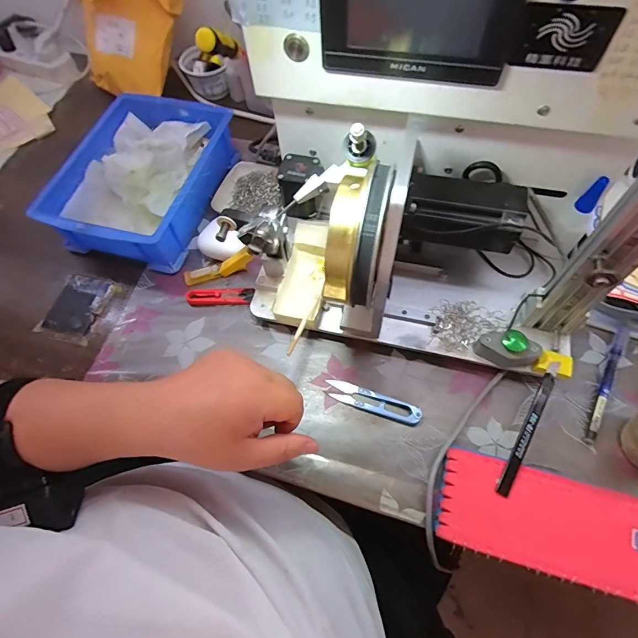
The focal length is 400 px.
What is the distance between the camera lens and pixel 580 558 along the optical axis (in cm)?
33.2

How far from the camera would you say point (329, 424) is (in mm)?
423

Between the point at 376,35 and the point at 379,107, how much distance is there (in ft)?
0.185

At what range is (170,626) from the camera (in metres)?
0.230

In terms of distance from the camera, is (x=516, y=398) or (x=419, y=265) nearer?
(x=516, y=398)

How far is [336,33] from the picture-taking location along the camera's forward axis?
0.307 meters

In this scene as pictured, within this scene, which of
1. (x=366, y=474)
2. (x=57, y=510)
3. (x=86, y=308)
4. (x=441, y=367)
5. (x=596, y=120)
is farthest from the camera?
(x=86, y=308)

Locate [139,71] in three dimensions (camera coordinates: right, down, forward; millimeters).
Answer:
(-298, -411, 669)

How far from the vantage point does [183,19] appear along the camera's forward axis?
59.1cm

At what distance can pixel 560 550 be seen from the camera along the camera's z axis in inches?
13.18

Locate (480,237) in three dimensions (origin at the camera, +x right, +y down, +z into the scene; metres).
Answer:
(0.159, -0.080, 0.395)

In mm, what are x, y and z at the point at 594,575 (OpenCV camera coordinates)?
(223, 208, 326)

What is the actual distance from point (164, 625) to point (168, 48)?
2.380 ft

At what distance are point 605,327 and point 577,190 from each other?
15.4 cm

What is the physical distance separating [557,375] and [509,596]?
2.499 ft

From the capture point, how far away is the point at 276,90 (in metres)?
0.363

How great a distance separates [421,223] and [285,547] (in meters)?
0.316

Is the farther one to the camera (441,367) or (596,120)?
(441,367)

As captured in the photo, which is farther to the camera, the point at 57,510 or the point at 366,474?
the point at 366,474

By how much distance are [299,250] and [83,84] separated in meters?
0.594

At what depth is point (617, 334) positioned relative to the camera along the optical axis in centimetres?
43.5

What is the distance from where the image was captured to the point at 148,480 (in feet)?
1.070

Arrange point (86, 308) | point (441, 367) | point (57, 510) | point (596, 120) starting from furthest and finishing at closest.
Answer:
point (86, 308), point (441, 367), point (596, 120), point (57, 510)
